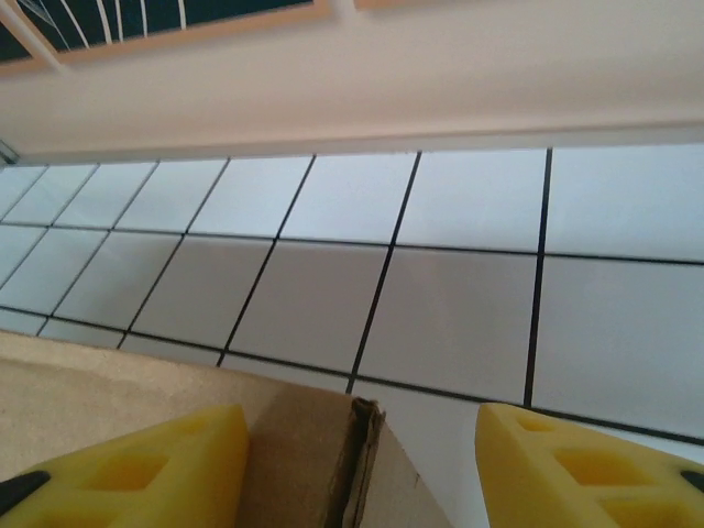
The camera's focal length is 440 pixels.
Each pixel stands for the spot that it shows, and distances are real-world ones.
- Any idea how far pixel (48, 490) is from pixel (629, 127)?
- 375 mm
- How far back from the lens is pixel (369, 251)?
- 319 mm
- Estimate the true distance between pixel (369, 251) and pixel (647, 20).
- 230 mm
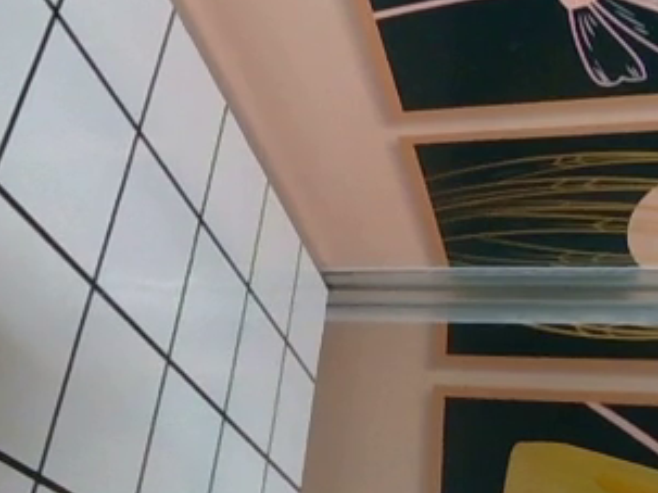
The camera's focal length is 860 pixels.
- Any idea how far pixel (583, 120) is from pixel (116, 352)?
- 394 mm
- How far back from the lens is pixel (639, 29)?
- 574 mm
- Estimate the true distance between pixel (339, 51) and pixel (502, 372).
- 390 mm
